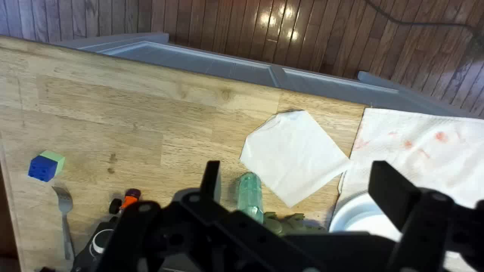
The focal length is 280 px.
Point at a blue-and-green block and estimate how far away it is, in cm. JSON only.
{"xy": [47, 163], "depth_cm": 45.8}
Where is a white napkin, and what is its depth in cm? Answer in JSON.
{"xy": [295, 157], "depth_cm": 48.9}
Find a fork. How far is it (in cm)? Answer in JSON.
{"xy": [64, 197], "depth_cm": 51.8}
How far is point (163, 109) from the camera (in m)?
0.452
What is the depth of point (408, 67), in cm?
135.2
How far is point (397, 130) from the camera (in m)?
0.470
